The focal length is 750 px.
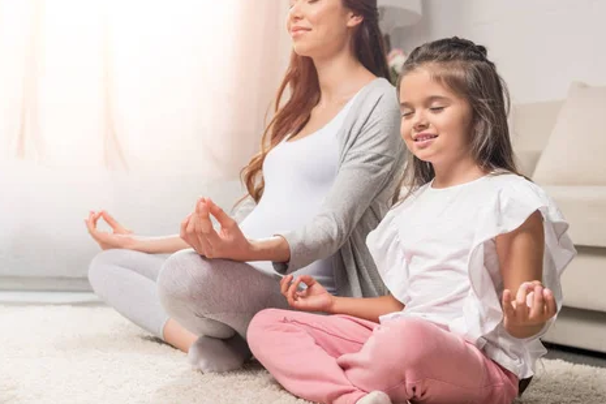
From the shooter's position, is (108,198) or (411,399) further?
(108,198)

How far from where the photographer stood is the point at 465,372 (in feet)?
3.20

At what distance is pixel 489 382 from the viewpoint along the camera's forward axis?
3.32ft

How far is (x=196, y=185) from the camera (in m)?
3.09

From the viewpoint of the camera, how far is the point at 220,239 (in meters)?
1.12

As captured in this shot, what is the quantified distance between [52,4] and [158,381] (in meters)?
1.95

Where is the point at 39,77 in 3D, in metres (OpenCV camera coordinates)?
(-0.95, -0.45, 2.69)

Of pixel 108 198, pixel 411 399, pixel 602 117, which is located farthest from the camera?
pixel 108 198

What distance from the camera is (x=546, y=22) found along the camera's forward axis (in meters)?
3.09

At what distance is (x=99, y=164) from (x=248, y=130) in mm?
678

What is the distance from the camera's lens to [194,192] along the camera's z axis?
3091 mm

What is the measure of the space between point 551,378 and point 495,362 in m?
0.43

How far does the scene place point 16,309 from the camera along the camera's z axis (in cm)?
204

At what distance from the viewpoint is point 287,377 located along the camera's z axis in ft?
3.64

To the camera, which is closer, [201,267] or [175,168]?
[201,267]

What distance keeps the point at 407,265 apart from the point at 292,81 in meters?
0.59

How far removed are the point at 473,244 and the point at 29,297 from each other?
1924 millimetres

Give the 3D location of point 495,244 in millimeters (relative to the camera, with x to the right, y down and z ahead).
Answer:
(260, 57, 1020)

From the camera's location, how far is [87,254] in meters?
2.87

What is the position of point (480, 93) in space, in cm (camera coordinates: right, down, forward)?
(26, -16, 111)

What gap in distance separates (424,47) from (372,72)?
1.10 ft

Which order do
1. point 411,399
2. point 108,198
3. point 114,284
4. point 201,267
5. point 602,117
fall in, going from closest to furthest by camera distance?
point 411,399
point 201,267
point 114,284
point 602,117
point 108,198
